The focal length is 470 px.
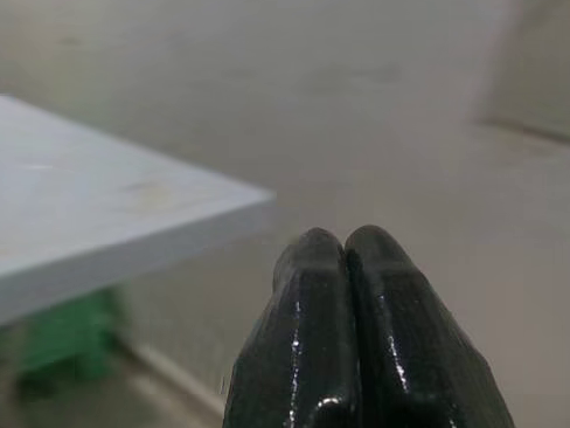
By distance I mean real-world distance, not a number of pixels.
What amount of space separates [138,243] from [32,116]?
1.805 ft

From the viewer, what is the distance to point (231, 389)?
63 mm

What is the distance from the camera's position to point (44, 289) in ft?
1.38

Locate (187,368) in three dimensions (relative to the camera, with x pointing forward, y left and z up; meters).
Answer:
(1.060, 0.222, -0.352)

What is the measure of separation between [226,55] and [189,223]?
0.43 metres

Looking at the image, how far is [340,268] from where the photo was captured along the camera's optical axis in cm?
7.8

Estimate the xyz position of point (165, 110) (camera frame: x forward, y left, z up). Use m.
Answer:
(0.946, 0.241, 0.208)

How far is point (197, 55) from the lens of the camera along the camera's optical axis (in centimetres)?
87.6

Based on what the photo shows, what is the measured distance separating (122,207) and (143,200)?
0.111 ft

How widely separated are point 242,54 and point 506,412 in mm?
836

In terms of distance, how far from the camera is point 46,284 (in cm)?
41.8

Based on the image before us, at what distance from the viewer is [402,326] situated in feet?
0.21

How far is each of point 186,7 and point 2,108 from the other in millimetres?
398

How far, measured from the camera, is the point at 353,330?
0.07 metres

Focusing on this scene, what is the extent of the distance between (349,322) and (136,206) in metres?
0.50

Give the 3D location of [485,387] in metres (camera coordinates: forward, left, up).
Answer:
(0.060, -0.027, -0.023)

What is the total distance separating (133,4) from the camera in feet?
3.08

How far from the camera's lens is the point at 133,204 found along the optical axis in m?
0.54
